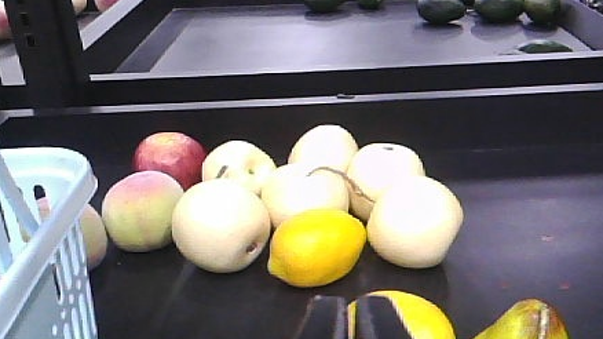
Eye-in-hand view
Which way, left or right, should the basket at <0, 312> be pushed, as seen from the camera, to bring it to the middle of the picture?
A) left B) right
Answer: B
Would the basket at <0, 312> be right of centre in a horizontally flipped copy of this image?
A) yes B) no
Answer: A
